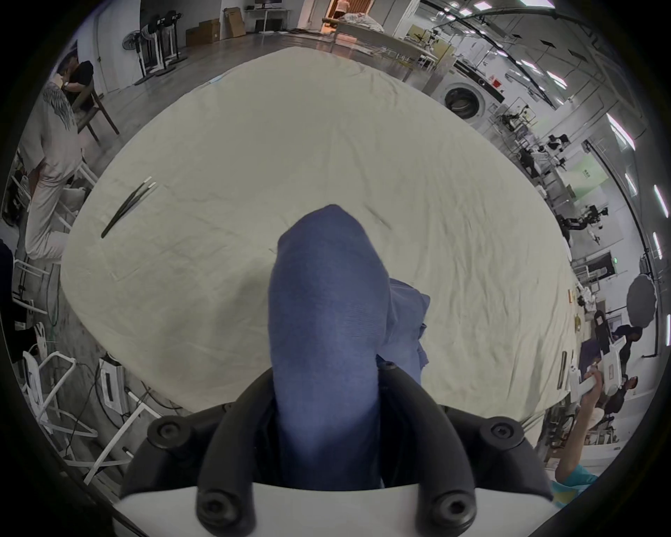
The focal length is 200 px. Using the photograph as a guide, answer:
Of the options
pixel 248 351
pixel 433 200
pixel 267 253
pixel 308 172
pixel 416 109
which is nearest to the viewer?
pixel 248 351

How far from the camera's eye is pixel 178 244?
0.598 ft

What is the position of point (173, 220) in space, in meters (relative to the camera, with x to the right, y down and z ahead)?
(-0.201, -0.060, 0.187)

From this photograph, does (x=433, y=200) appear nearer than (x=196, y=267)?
No

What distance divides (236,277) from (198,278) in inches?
1.74

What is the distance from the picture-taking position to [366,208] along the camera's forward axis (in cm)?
27.1

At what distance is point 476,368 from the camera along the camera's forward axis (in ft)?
0.834

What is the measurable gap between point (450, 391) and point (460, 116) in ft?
7.325

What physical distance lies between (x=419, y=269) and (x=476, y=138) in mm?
773

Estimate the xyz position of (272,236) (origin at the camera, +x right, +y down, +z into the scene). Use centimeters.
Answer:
(-7.3, -3.8, 21.9)

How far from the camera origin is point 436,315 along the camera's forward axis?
0.254 m

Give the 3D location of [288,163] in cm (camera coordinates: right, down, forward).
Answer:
(-6.9, -15.4, 25.8)

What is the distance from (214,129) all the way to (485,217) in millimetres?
589

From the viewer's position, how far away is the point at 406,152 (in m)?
0.348

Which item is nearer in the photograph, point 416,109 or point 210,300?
point 210,300

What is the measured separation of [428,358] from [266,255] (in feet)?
0.807

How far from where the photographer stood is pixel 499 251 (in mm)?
356

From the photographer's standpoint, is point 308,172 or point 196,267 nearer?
point 196,267

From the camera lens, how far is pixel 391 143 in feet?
1.128

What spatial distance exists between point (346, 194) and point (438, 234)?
0.167 m

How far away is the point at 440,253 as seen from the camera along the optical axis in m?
0.290

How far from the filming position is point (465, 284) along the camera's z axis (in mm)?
290

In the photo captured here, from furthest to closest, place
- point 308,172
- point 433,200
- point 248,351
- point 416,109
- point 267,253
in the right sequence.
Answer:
point 416,109 → point 433,200 → point 308,172 → point 267,253 → point 248,351
